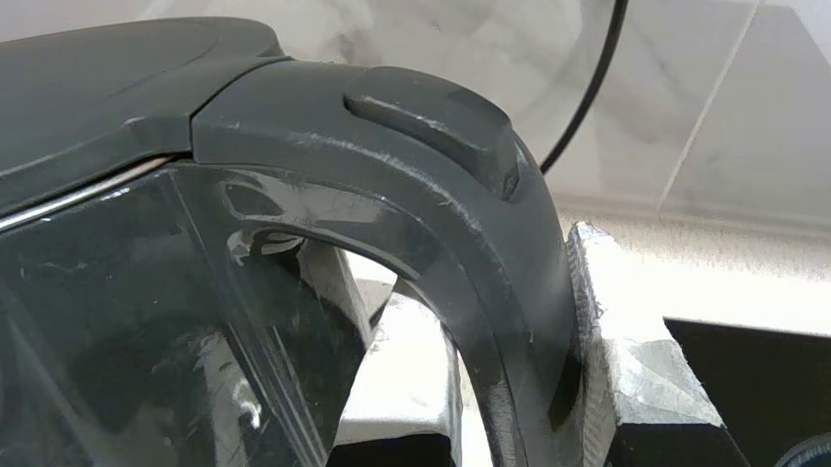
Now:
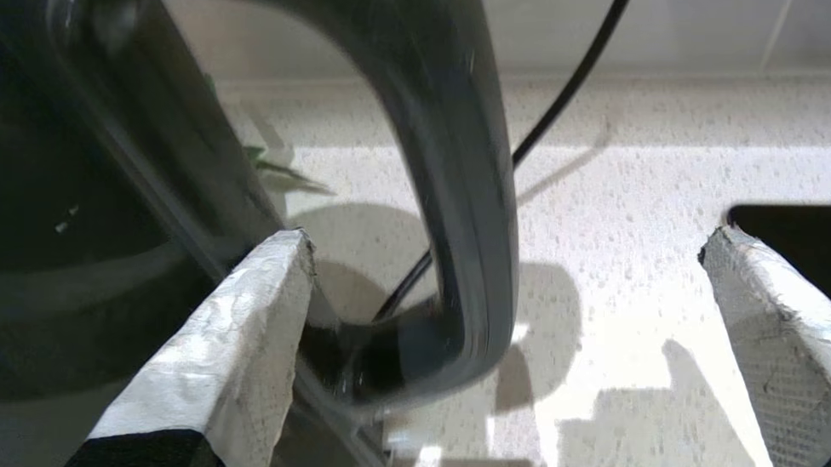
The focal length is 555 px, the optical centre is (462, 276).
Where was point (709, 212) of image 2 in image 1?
hidden
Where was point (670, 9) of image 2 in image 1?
[592, 167]
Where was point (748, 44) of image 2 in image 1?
[647, 196]
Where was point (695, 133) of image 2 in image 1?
hidden
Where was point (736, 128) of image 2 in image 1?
[635, 253]
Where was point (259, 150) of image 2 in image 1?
hidden
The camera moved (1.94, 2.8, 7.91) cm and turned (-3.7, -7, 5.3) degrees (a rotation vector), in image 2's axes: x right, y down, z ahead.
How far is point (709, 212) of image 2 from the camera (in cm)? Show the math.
In image 1: hidden, so can't triangulate
Estimated depth ≈ 30.4 cm
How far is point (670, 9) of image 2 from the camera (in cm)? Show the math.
In image 1: (592, 167)
Lens distortion: small
With the camera's turn undone = (592, 167) rotated by (3.7, 7, -5.3) degrees = (656, 109)
Parallax in y = 109 - 9 = 100 px
Pixels from centre = 109 - 276 = -167 px
Depth = (focal length · move down - pixels from centre · move ahead) / parallax = (555 · 2.8 - (-167) · 7.91) / 100 = (1554 - (-1320.97)) / 100 = 2874.97 / 100 = 28.7 cm
